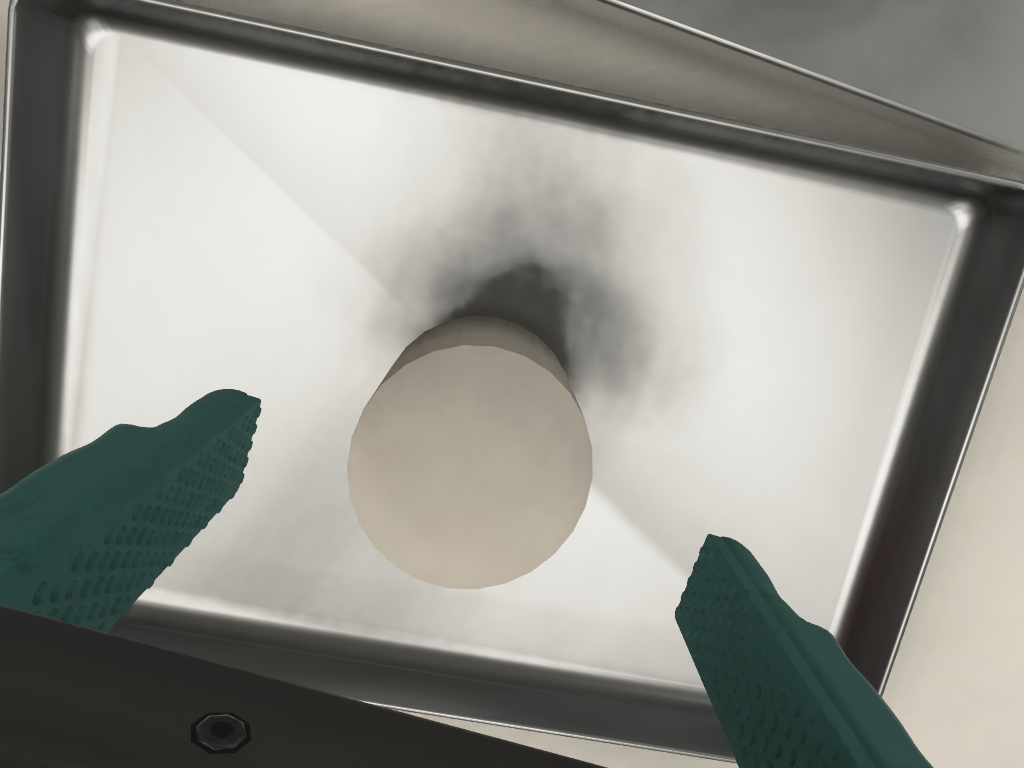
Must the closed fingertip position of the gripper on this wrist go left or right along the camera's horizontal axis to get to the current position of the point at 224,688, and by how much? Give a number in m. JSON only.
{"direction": "left", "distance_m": 0.017}

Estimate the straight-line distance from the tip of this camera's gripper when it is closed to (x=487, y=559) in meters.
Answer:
0.045

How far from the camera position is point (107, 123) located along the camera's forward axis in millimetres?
255

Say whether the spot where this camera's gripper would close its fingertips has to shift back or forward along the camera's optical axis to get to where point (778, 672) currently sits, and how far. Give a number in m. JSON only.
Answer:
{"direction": "back", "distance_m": 0.049}

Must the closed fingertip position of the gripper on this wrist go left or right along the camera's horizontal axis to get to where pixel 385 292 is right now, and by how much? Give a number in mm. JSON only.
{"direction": "left", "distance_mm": 36}

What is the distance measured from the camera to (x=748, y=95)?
26.1 cm

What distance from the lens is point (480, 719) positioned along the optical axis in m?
0.274

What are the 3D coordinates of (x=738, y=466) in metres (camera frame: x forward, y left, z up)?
(0.287, -0.086, -0.031)

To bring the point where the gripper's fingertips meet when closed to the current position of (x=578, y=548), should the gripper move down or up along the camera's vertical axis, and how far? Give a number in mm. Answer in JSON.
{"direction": "down", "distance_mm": 33}

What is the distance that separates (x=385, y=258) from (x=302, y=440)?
75 millimetres

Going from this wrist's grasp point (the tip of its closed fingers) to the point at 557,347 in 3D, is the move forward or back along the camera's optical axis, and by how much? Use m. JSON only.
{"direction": "forward", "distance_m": 0.092}

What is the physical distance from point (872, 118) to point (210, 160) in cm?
22.9

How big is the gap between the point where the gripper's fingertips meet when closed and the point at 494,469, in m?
0.034

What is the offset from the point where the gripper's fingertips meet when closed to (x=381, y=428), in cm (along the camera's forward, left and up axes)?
(3.0, 2.8, 1.8)

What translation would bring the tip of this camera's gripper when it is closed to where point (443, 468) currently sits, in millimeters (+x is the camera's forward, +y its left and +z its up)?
(33, 11, 7)

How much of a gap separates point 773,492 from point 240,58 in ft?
0.803

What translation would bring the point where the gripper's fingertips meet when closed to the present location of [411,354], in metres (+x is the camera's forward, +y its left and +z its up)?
(0.047, 0.022, 0.040)

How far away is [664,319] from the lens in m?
0.273

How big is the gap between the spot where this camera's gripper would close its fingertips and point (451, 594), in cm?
12.5

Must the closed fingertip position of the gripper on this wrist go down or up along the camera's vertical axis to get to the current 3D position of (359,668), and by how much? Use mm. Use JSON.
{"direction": "down", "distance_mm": 77}
